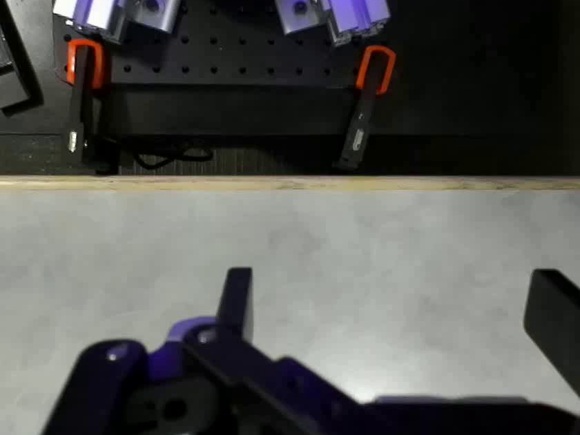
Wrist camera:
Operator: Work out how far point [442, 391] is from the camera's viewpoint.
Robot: around 46.9 cm
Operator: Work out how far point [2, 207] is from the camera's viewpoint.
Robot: around 45.0 cm
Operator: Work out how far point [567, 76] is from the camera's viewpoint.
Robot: around 129.3 cm
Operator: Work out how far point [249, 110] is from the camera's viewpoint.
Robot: around 47.9 cm
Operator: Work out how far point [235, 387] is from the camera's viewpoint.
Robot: around 9.5 cm
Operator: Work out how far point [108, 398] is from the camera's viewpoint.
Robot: around 9.3 cm
